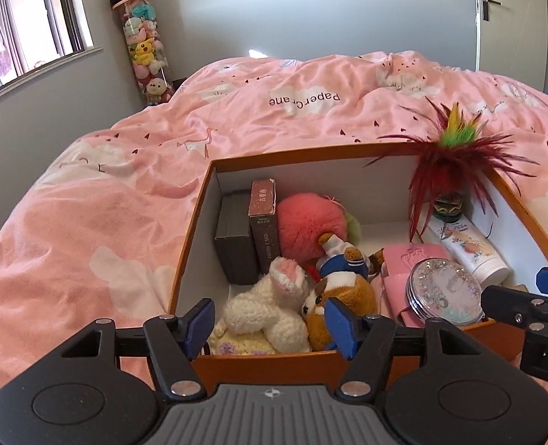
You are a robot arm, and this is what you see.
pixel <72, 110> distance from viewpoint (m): 1.34
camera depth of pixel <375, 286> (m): 0.26
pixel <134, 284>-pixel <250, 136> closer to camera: pixel <134, 284>
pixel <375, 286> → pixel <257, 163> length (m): 0.17
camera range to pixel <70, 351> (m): 0.06
